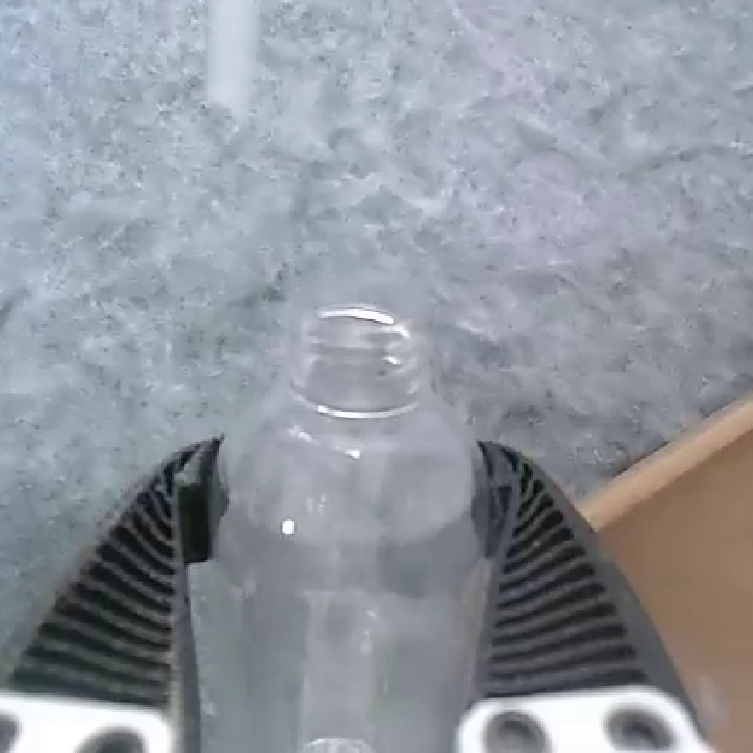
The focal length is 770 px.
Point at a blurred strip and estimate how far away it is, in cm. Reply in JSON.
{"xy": [234, 21], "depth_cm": 27.0}
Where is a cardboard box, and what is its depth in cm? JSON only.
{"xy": [711, 605], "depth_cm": 22.2}
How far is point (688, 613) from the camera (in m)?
0.221
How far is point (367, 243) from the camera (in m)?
0.246
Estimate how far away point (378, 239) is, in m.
0.246
